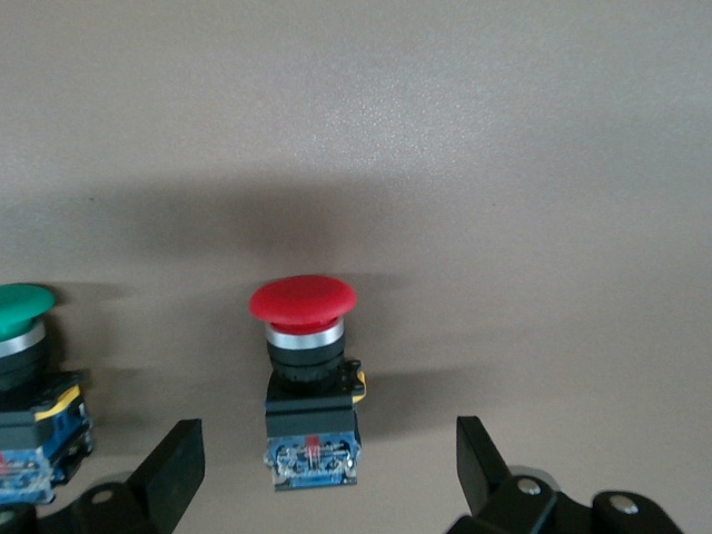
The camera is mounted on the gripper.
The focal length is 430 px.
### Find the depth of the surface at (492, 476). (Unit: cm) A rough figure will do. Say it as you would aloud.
eleven centimetres

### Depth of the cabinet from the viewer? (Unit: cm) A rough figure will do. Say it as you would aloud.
no cabinet in view

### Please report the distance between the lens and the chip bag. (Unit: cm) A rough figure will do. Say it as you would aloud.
no chip bag in this image

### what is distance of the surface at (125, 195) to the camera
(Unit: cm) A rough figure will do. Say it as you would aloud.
sixteen centimetres

